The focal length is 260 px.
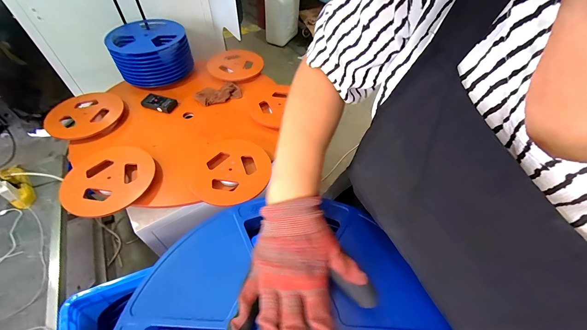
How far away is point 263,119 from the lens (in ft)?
3.48

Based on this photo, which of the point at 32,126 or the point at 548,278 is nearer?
the point at 548,278

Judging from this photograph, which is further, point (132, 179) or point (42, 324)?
point (132, 179)

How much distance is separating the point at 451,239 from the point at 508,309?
0.05m

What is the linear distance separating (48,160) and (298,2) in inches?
88.35

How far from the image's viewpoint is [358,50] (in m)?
0.27

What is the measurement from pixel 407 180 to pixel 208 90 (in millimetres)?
1125

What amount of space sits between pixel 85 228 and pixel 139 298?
124.2cm

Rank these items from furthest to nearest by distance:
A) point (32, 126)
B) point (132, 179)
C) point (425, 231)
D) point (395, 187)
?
point (32, 126) → point (132, 179) → point (395, 187) → point (425, 231)

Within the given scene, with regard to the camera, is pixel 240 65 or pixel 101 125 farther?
pixel 240 65

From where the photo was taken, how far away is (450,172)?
19.1cm

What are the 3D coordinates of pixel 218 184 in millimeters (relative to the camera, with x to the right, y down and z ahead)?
(-249, 64, 867)

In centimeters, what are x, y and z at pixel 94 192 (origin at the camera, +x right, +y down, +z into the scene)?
(-62.6, 8.6, 81.9)

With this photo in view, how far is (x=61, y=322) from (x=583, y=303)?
0.92 metres

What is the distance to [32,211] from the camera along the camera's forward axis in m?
0.83

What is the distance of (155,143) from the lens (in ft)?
3.30

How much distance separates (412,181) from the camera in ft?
0.73

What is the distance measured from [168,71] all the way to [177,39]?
0.470 ft

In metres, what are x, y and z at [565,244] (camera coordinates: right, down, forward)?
(0.148, 0.043, 0.142)

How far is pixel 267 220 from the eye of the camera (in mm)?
291

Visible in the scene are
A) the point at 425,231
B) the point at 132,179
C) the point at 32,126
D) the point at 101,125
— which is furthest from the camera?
the point at 32,126

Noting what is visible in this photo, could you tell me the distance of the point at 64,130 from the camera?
3.234 feet

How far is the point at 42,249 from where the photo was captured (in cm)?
78.0
